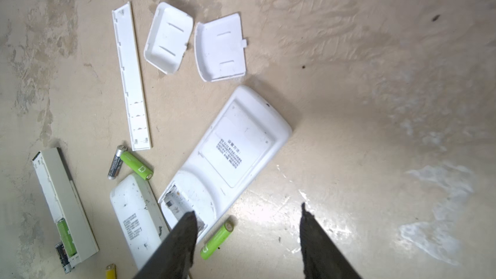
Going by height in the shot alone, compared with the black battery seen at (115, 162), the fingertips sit lower.
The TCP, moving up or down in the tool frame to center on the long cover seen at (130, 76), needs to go 0.8 inches up.
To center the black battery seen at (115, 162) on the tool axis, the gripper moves 5.9 inches to the left and 2.6 inches down.
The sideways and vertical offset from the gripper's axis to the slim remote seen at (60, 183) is 10.0 inches to the left and 4.5 inches down.
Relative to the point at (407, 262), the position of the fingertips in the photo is higher.
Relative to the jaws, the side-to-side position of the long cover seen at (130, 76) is 5.0 inches to the left.
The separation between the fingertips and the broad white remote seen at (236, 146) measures 2.7 inches.
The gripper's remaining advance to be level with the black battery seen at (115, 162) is 4.8 inches.
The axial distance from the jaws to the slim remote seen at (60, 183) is 5.6 inches.
